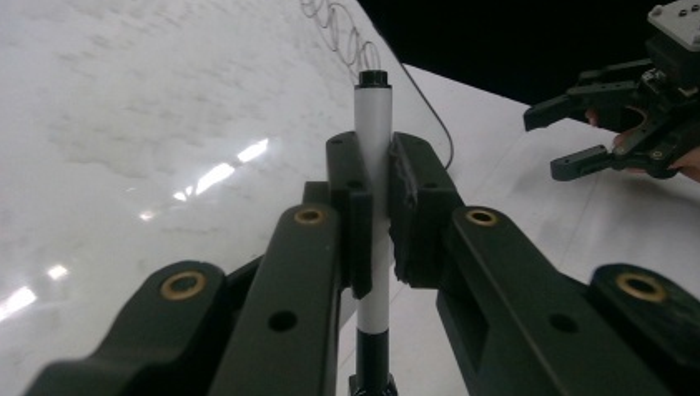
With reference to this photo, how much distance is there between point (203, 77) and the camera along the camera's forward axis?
23.1cm

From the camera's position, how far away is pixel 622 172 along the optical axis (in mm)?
395

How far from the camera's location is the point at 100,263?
176mm

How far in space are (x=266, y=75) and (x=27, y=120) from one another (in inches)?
5.42

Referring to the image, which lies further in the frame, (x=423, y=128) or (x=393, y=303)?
(x=423, y=128)

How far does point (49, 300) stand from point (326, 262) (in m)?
0.167

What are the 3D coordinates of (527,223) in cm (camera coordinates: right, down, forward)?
(16.6, 2.4, 33.4)

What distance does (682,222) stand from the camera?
34.4 centimetres

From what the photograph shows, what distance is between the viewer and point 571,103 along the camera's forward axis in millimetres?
341

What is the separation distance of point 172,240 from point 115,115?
75 millimetres

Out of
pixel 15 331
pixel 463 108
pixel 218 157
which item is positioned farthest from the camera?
pixel 463 108

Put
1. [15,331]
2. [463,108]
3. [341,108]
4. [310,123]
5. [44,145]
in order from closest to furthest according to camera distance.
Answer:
[15,331]
[44,145]
[310,123]
[341,108]
[463,108]

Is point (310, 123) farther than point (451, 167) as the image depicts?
No

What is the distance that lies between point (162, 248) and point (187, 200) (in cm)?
3.0

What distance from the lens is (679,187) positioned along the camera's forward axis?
1.248ft

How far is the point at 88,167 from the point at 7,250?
0.050 metres

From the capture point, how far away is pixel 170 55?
22.3cm

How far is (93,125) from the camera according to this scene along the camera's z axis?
7.49 inches

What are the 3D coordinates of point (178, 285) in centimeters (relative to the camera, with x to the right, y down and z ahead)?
(-3.1, 1.6, 6.4)

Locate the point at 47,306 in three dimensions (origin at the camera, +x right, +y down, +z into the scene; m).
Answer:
(-0.136, 0.049, 0.161)

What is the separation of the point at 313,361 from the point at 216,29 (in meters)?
0.256

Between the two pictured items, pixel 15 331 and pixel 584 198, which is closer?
pixel 15 331

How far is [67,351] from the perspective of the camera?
16.1 cm
